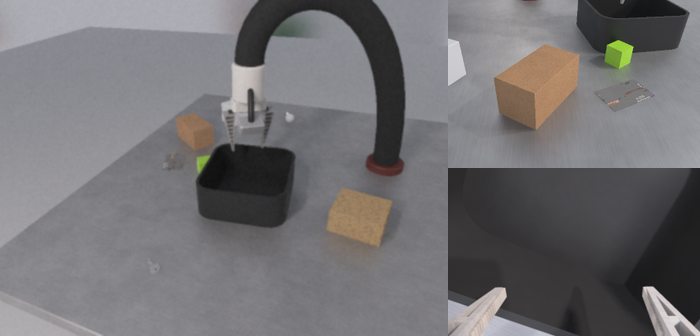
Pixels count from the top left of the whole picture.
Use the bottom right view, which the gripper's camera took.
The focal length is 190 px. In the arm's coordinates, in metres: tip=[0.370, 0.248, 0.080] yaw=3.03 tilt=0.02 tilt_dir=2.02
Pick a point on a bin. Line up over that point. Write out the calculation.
Bin: at (594, 220)
Spot straight below the gripper: (582, 230)
Offset right in the picture ≈ 0.011 m
Offset up in the picture ≈ 0.010 m
Picture right, in the arm's axes = (cos(yaw), sin(yaw)) = (cos(3.03), sin(3.03)) = (-0.994, 0.111)
Picture up, in the arm's axes = (-sin(yaw), cos(yaw)) = (-0.111, -0.994)
Move = offset right · picture right + offset up · picture up = 0.011 · (-0.994, 0.111) + 0.010 · (-0.111, -0.994) = (-0.012, -0.009) m
Target = tip + move = (0.370, 0.248) + (-0.012, -0.009) = (0.358, 0.239) m
Length of the move = √((-0.012)² + (-0.009)²) = 0.015 m
Lined up already (within 0.02 m)? 0.015 < 0.02, so yes
